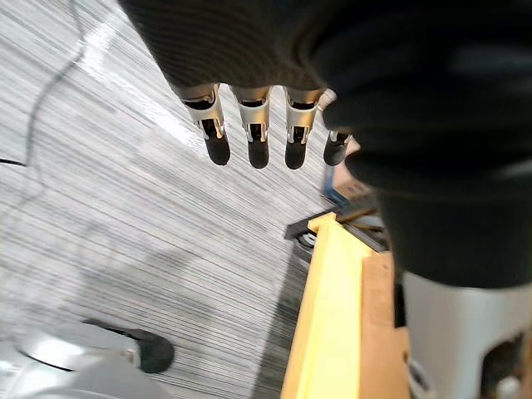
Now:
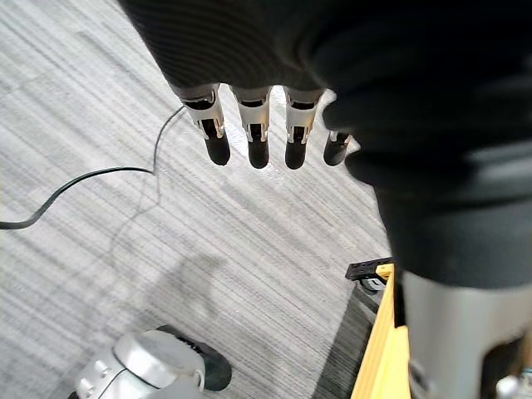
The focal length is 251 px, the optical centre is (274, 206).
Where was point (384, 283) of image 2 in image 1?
[316, 236]
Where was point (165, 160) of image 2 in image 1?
[48, 133]
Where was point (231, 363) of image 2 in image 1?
[173, 342]
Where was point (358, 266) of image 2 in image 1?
[295, 225]
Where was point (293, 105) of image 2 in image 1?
on the gripper
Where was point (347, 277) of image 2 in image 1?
[285, 238]
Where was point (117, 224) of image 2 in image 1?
out of view
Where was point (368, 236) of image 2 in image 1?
[303, 196]
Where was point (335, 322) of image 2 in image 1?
[278, 281]
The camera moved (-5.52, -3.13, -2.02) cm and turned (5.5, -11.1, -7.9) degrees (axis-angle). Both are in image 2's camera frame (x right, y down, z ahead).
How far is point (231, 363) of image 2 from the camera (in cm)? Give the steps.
In image 1: (173, 342)
Lens distortion: small
Without the rotation = (173, 342) rotated by (-5.5, 11.1, 7.9) degrees = (203, 353)
Shift in x = 203 - 231 = -28 px
Pixels from centre = 203 - 274 = -71 px
Depth = (focal length × move right - pixels from centre × move ahead) / shift = (251 × (-5.52) - (-71) × (-2.02)) / (-28) = (-1385.52 - 143.42) / (-28) = -1528.94 / (-28) = 54.6 cm
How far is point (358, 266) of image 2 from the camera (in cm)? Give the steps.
In image 1: (295, 225)
Lens distortion: small
Without the rotation = (295, 225) rotated by (-5.5, 11.1, 7.9) degrees = (341, 257)
Shift in x = 341 - 358 = -17 px
Pixels from centre = 341 - 274 = 67 px
Depth = (focal length × move right - pixels from centre × move ahead) / shift = (251 × (-5.52) - 67 × (-2.02)) / (-17) = (-1385.52 - (-135.34)) / (-17) = -1250.18 / (-17) = 73.5 cm
